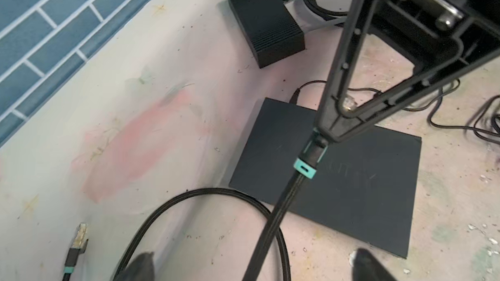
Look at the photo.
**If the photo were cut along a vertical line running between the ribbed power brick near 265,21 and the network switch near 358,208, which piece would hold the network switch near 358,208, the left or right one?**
Right

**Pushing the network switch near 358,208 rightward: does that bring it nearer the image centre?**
No

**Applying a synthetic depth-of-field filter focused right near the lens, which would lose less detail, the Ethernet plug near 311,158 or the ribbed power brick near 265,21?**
The Ethernet plug

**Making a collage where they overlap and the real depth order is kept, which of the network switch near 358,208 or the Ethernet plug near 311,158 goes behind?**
The network switch

